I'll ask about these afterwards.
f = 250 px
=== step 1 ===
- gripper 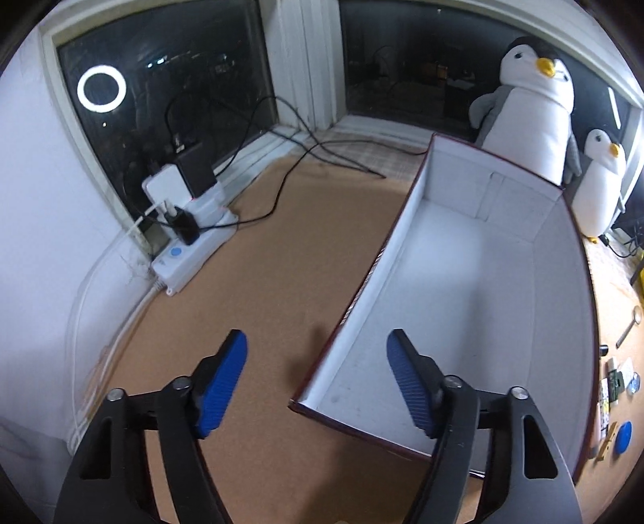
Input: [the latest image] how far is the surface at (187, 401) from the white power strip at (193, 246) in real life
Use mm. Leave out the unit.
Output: 238
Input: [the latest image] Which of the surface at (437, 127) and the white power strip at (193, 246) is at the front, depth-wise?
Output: white power strip at (193, 246)
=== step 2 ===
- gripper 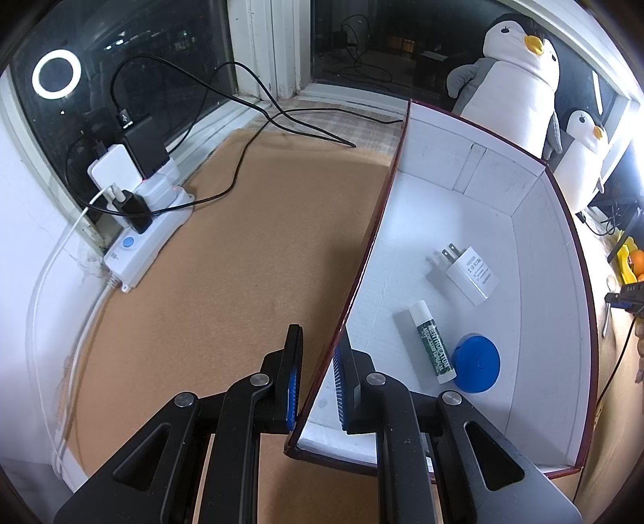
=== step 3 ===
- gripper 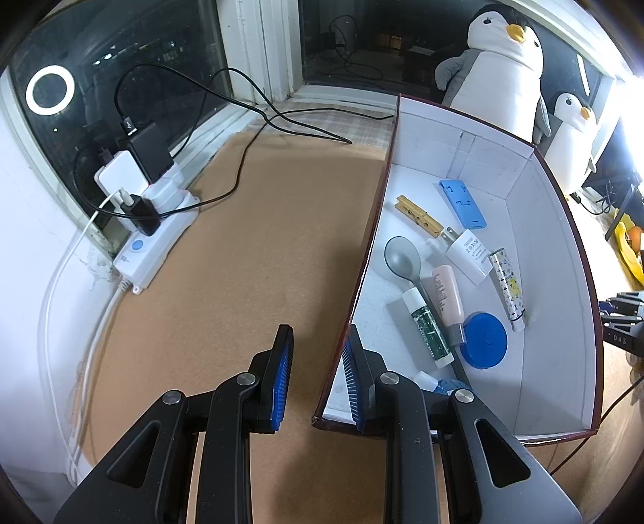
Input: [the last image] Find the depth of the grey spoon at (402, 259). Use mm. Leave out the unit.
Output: 225
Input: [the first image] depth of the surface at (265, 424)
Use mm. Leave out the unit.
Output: 172
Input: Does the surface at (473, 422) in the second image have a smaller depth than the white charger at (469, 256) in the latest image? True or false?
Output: True.
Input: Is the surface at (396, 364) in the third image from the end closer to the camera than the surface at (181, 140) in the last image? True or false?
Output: True.
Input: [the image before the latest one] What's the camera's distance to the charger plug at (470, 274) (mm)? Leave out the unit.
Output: 191
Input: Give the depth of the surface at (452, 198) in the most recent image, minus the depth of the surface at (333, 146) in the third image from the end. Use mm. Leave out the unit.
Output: -171
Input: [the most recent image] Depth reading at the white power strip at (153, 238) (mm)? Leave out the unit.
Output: 219
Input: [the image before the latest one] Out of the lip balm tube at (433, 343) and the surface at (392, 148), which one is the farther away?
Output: surface at (392, 148)
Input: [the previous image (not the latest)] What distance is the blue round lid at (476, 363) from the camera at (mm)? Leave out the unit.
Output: 162
